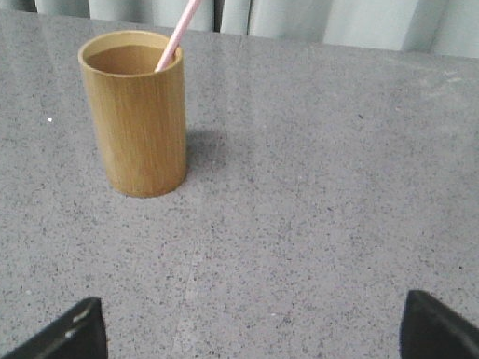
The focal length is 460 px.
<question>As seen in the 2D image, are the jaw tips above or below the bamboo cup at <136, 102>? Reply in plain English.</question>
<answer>The jaw tips appear below the bamboo cup at <136, 102> in the 2D image.</answer>
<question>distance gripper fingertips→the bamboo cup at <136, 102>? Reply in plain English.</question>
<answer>Measured at the fingertips, my distance to the bamboo cup at <136, 102> is 28.5 cm.</answer>
